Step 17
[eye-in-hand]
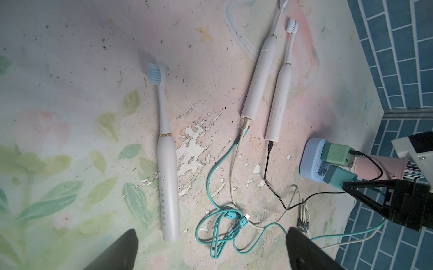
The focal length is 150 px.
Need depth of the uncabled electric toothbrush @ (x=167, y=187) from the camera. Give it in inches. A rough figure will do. Somewhere near 8 in.
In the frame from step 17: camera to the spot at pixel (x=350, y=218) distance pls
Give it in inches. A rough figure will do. Its depth is about 25 in.
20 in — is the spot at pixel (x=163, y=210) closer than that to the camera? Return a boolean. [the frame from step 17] true
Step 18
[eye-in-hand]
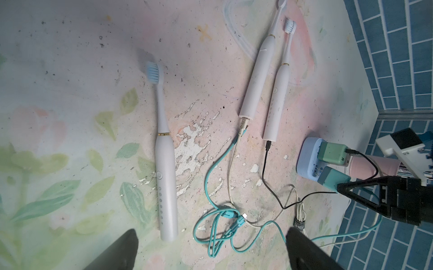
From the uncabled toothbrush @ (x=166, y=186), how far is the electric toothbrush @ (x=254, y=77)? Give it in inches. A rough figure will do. ~8 in
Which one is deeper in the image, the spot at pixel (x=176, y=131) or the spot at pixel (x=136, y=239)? My answer is the spot at pixel (x=176, y=131).
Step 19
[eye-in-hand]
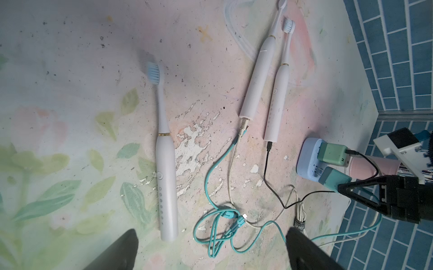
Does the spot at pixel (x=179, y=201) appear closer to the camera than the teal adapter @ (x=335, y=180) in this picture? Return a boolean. true
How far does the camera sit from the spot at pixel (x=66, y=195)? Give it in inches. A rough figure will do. 6 in from the camera.
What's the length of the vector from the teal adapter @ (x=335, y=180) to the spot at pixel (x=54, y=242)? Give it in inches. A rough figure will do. About 18 in, straight-line.
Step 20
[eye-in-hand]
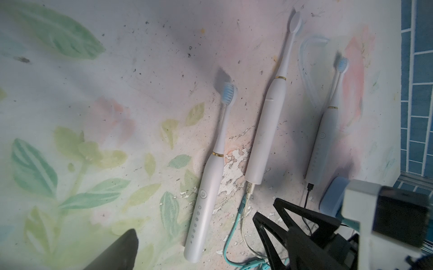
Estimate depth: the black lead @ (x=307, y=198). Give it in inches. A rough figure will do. Looks like 13 in.
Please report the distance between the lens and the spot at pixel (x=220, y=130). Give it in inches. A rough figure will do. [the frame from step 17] About 10 in from the camera.
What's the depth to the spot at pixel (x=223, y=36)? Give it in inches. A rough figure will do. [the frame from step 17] It's 9 in away.
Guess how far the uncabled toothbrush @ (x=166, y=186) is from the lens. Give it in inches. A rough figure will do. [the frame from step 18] The depth is 7 in.
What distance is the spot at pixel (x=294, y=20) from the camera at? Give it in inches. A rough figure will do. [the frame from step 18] It's 12 in away.
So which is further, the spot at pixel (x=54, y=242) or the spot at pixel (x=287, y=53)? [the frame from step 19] The spot at pixel (x=287, y=53), I'd say.
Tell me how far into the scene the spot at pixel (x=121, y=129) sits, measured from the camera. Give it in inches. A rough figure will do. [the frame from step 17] Looks like 7 in.
